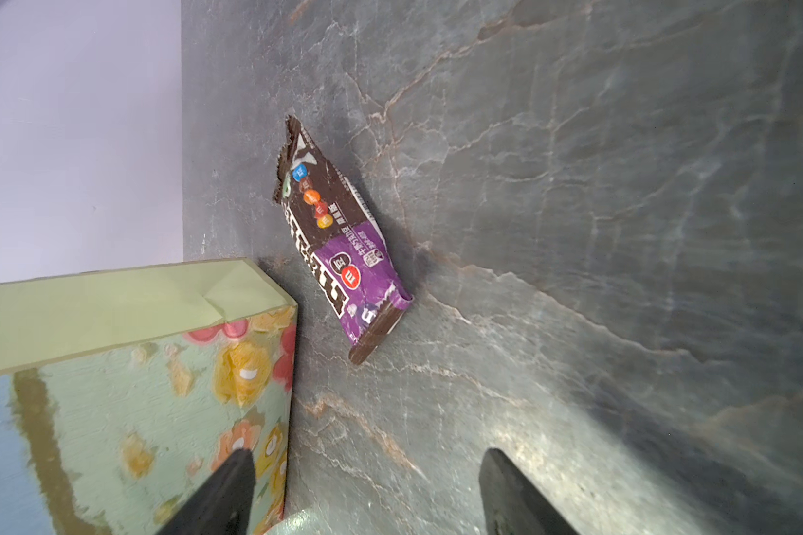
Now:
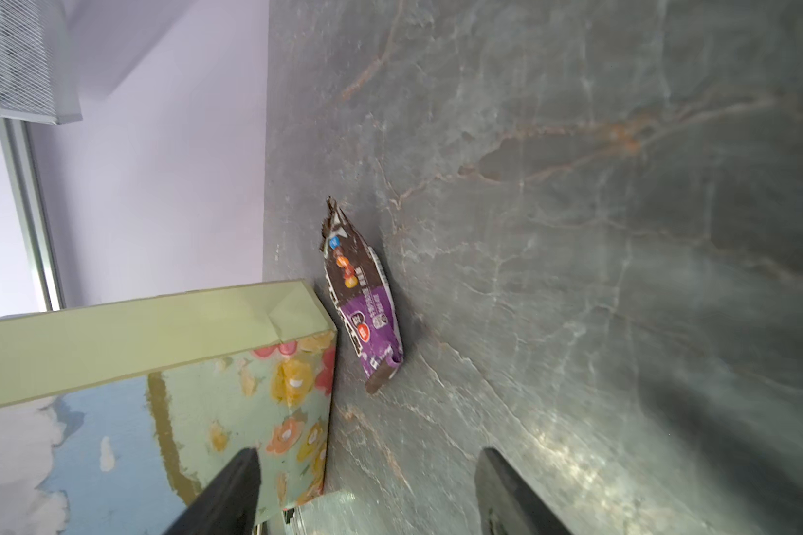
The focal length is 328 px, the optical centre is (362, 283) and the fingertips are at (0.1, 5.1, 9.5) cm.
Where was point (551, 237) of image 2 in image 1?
[645, 61]
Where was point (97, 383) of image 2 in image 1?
out of view
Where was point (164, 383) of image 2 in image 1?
[45, 386]
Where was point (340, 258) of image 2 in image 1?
[308, 192]
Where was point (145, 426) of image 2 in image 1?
[10, 452]
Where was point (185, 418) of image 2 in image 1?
[83, 434]
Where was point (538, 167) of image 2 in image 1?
out of view
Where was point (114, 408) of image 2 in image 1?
out of view
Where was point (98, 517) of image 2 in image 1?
out of view
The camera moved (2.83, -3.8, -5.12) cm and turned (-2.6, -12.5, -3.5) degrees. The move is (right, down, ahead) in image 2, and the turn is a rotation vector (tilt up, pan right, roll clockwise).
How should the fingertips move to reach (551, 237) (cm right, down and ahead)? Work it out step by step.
Match in image 1: (645, 61)
Lens distortion: small
Without the rotation = (645, 61) rotated by (2.6, 12.5, 3.5) degrees = (838, -2)
Parallax in x = 838 − 551 = 287 px
Pixels from centre = 838 − 362 = 476 px
Depth = (focal length × move right − pixels from centre × move ahead) / parallax = (328 × 2.83 − 476 × (-5.12)) / 287 = (928.24 − (-2437.12)) / 287 = 3365.36 / 287 = 11.7 cm
Right of the camera = (x − centre x) × depth / focal length = (551 − 362) × 11.7 / 328 = 6.7 cm
Down from the camera = (y − centre y) × depth / focal length = (237 − 283) × 11.7 / 328 = -1.6 cm
From the fingertips = (right, down, depth) − fingertips = (6.7, -1.6, 11.7) − (0.1, 5.1, 9.5) = (6.6, -6.7, 2.2) cm
Between the fingers? no
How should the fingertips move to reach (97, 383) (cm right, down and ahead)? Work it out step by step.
Match in image 1: out of view, so can't triangulate
Depth by eye ≈ 22.3 cm
Right of the camera ≈ -18.2 cm
Down from the camera ≈ 6.4 cm
From the fingertips = (right, down, depth) − fingertips = (-18.2, 6.4, 22.3) − (0.1, 5.1, 9.5) = (-18.3, 1.3, 12.8) cm
Between the fingers? no
